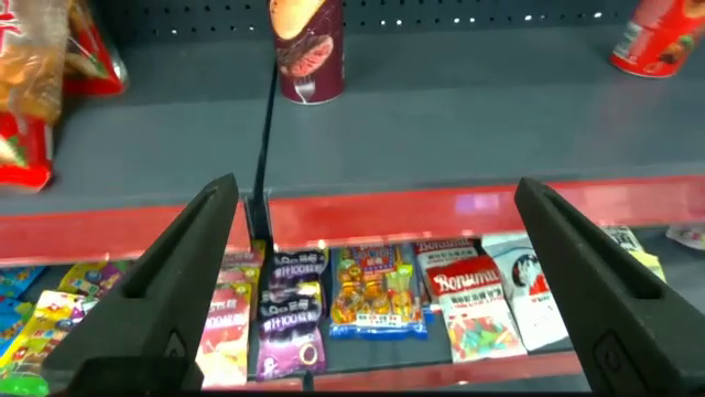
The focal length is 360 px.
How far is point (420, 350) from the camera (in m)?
0.587
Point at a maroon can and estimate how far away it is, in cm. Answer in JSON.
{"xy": [311, 49], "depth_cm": 31.9}
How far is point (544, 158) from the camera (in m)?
0.295
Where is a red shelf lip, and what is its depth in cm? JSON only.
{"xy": [441, 210], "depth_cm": 27.7}
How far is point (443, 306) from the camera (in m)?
0.616
